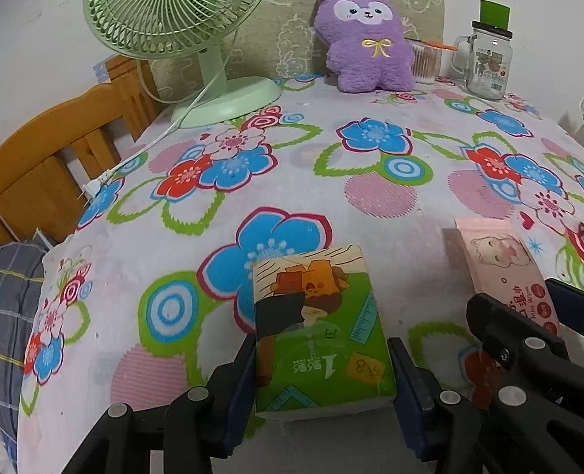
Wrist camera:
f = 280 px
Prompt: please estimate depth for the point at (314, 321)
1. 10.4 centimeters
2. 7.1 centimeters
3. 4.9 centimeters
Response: 1. 10.4 centimeters

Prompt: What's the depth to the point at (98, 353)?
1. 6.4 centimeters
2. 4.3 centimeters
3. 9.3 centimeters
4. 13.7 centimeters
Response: 4. 13.7 centimeters

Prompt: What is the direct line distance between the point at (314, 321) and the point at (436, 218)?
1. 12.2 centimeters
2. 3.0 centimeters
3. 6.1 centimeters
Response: 1. 12.2 centimeters

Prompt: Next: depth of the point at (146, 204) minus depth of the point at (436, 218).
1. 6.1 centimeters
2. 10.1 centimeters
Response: 1. 6.1 centimeters

